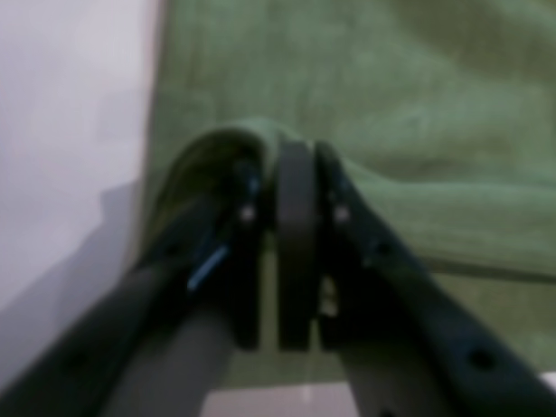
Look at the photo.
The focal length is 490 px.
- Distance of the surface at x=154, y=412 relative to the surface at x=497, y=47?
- approximately 17.3 centimetres
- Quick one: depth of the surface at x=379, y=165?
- approximately 16.2 centimetres
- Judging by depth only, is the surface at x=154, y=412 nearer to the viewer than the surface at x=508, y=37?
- yep
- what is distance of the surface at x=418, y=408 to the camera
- approximately 6.7 centimetres
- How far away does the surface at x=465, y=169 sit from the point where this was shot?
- approximately 16.6 centimetres
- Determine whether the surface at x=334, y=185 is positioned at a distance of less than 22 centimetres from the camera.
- yep
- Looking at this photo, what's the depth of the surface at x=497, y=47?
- approximately 18.1 centimetres
